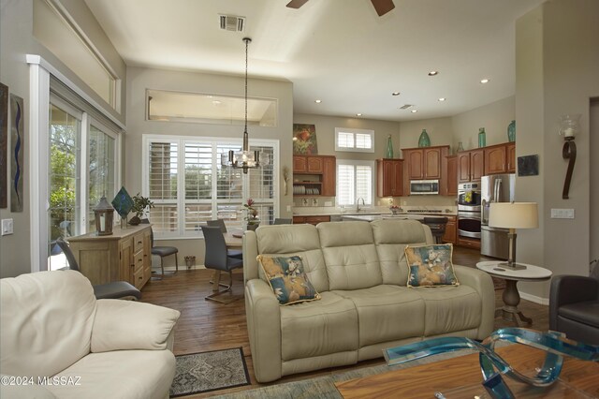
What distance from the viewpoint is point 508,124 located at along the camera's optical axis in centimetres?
669

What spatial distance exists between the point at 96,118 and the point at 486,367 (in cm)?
464

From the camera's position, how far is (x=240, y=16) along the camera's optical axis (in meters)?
3.69

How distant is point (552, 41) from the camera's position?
3.55 m

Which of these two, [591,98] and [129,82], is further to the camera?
[129,82]

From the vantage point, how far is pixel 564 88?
11.5 feet

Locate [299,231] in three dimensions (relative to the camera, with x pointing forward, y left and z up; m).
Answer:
(2.87, 0.00, -0.31)

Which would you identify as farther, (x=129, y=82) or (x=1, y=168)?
(x=129, y=82)

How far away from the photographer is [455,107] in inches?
297

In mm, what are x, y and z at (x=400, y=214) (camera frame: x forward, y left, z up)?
(7898, -2700, -389)

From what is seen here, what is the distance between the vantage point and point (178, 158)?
534 centimetres

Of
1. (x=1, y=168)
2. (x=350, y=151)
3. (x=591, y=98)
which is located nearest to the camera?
(x=1, y=168)

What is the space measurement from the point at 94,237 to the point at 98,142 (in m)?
1.60

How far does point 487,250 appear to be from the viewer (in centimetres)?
619

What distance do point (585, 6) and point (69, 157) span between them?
6173 mm

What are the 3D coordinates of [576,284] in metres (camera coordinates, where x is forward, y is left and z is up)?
(2.42, -2.27, -0.70)

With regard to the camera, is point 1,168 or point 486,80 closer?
point 1,168

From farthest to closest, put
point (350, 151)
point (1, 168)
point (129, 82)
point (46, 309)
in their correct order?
1. point (350, 151)
2. point (129, 82)
3. point (1, 168)
4. point (46, 309)

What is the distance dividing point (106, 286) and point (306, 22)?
3754 mm

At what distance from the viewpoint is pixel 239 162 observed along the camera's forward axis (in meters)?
4.22

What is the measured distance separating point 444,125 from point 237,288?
740 centimetres

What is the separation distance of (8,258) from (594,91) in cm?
580

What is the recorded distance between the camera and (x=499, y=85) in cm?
606
